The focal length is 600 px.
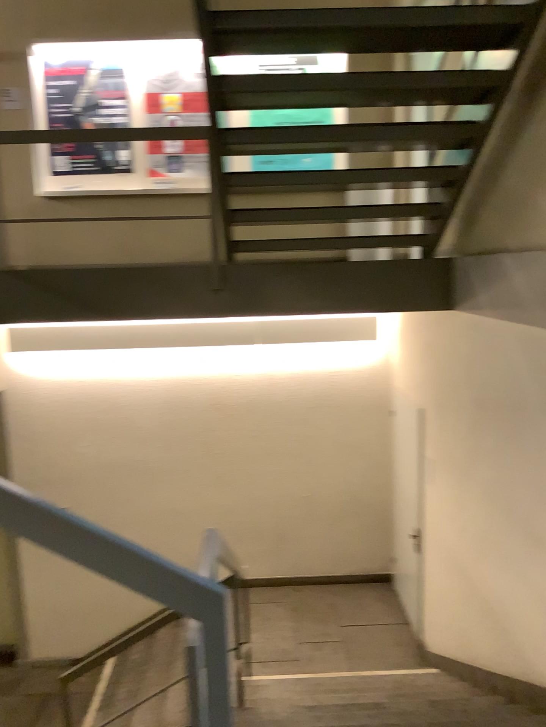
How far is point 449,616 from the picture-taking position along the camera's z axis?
361 centimetres

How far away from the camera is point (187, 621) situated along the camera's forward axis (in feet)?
4.21

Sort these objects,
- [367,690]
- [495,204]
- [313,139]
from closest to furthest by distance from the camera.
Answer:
[313,139], [367,690], [495,204]

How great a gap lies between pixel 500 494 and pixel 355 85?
261 cm

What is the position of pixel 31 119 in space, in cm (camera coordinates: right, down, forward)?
(-150, -147, 377)

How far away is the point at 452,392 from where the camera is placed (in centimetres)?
369

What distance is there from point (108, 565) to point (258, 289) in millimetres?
3044

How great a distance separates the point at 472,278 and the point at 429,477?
4.33 ft

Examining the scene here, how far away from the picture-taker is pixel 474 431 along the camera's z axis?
3.80 m

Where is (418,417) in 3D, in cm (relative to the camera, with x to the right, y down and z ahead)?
(107, 45, 443)

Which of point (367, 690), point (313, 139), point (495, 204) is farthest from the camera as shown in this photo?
point (495, 204)

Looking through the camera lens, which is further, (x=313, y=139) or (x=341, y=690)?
(x=341, y=690)

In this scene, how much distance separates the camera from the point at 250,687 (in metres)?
3.76

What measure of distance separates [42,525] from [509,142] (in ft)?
10.5

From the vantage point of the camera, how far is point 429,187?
3.55 metres

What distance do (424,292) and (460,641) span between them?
7.15ft

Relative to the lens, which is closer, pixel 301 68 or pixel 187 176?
pixel 301 68

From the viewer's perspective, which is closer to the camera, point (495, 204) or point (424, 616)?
point (495, 204)

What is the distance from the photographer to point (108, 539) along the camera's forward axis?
1.25 meters

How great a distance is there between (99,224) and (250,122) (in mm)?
1410

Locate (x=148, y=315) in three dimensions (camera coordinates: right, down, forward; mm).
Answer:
(-825, -269, 4027)

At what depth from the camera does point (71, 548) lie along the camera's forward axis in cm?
121

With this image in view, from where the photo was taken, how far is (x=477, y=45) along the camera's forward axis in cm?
261
